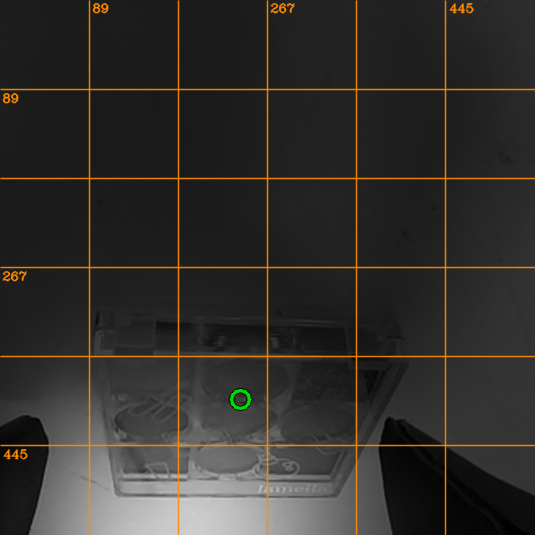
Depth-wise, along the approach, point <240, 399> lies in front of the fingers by 0.6 centimeters.
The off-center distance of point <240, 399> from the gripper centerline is 0.7 centimeters right.
